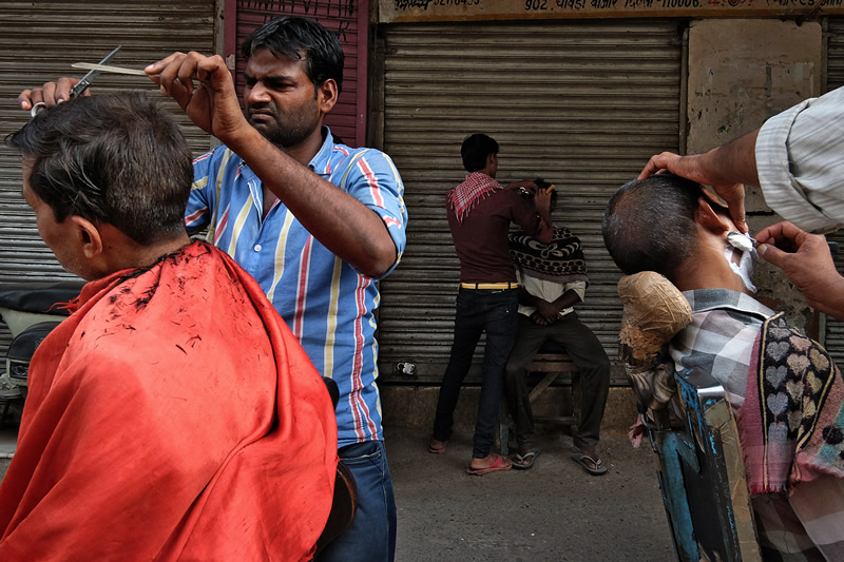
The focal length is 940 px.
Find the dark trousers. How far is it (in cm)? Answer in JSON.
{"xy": [495, 360], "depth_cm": 491.9}
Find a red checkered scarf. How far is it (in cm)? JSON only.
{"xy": [471, 193], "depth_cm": 493.7}
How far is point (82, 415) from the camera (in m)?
2.270
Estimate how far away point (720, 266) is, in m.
2.820
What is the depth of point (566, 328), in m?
5.055
